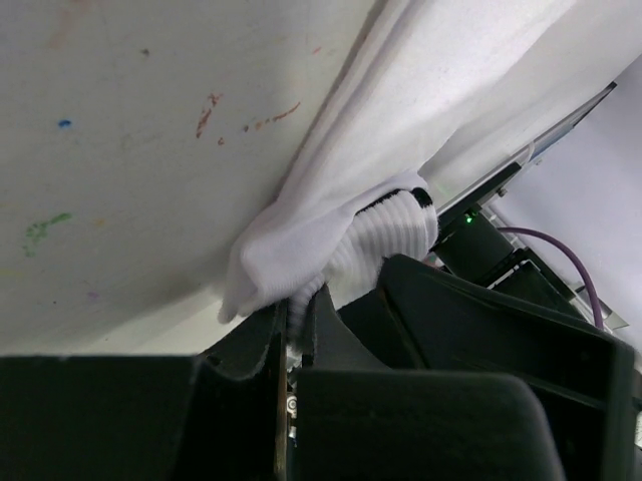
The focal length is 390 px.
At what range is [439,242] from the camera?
1.287 ft

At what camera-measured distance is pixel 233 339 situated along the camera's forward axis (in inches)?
3.51

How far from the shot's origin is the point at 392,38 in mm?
78

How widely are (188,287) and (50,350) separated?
0.122 ft

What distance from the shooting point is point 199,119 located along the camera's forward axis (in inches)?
2.55

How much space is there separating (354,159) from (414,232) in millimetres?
51

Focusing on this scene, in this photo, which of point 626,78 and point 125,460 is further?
point 626,78

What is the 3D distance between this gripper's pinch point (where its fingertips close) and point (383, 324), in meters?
0.047

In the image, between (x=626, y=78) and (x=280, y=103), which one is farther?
(x=626, y=78)

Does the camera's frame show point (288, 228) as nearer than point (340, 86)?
No

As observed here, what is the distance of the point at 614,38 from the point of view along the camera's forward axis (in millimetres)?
239

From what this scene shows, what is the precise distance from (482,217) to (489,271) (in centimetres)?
5.4

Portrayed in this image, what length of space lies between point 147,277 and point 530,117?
27.8 cm

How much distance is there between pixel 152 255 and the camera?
0.296 feet

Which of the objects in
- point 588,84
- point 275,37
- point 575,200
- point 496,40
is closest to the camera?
point 275,37

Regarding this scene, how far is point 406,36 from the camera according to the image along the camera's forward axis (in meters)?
0.078

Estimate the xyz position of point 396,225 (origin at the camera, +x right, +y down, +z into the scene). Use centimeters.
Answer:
(2.9, -0.6, 14.5)

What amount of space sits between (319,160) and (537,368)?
0.103 metres

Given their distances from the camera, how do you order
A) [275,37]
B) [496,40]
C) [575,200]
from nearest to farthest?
[275,37] < [496,40] < [575,200]

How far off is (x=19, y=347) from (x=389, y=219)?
0.371 ft

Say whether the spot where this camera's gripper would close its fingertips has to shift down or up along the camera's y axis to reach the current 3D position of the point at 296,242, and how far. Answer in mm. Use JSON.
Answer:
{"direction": "up", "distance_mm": 18}

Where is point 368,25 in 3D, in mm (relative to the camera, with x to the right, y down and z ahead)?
(9, -41, 73)

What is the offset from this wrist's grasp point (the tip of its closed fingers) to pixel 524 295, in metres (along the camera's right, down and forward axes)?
(0.188, 0.029, 0.197)

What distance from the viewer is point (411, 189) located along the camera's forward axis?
0.502 ft

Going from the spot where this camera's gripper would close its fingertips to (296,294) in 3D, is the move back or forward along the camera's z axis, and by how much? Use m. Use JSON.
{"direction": "back", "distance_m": 0.025}

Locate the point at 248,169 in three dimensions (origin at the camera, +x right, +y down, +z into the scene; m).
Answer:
(-0.016, -0.016, 0.087)

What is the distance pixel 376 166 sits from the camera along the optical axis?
127mm
